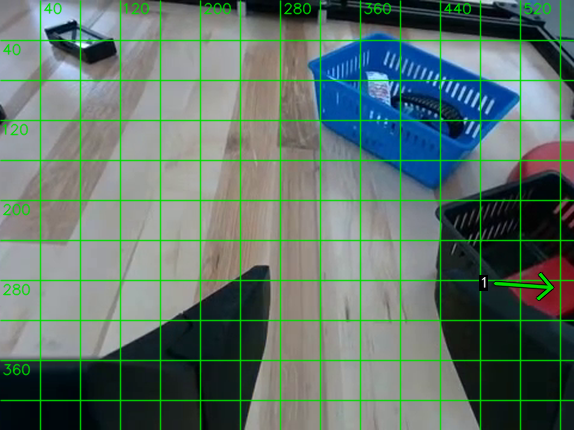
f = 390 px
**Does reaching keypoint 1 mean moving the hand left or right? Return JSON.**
{"result": "right"}

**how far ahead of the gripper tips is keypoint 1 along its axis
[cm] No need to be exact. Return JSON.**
{"result_cm": 12}

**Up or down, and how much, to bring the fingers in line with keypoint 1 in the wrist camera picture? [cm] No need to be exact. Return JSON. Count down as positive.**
{"down_cm": 7}

